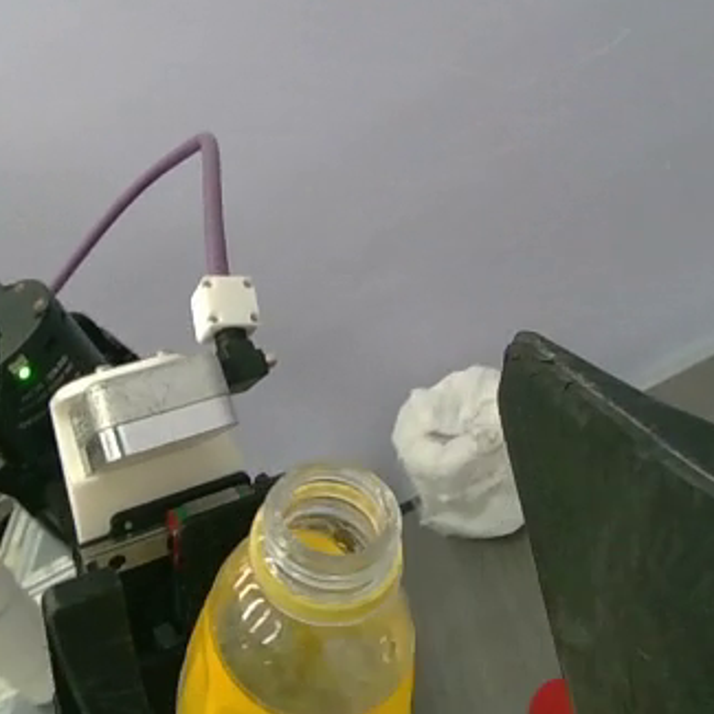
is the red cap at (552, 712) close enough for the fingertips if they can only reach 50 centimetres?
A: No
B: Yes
B
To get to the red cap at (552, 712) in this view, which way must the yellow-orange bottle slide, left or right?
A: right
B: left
A
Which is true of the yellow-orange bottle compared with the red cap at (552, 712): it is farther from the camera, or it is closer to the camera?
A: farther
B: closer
B
